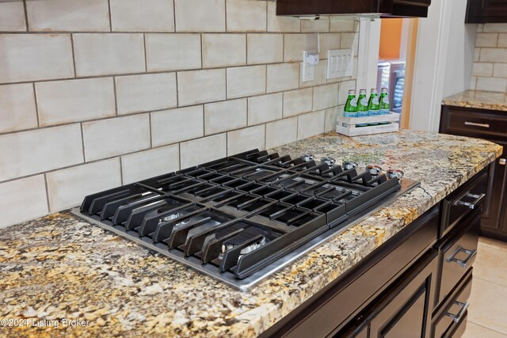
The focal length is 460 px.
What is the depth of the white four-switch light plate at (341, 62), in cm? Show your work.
Opposite edges: (340, 49), (340, 78)
True span: about 13.4 cm
Span in pixels = 78 - 49 = 29 px
Depth = focal length * true span / span in pixels = 460 * 13.4 / 29 = 212.6 cm
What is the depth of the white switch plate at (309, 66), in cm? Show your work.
Opposite edges: (306, 50), (304, 82)
True span: about 13.1 cm
Span in pixels = sqrt((306 - 304)^2 + (82 - 50)^2) = 32 px
Depth = focal length * true span / span in pixels = 460 * 13.1 / 32 = 188.3 cm
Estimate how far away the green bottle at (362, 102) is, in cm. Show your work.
Opposite edges: (361, 89), (362, 116)
True span: about 12.6 cm
Span in pixels = sqrt((362 - 361)^2 + (116 - 89)^2) = 27 px
Depth = focal length * true span / span in pixels = 460 * 12.6 / 27 = 214.7 cm
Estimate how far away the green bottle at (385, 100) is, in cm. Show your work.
Opposite edges: (383, 87), (384, 113)
True span: about 12.2 cm
Span in pixels = sqrt((384 - 383)^2 + (113 - 87)^2) = 26 px
Depth = focal length * true span / span in pixels = 460 * 12.2 / 26 = 215.8 cm
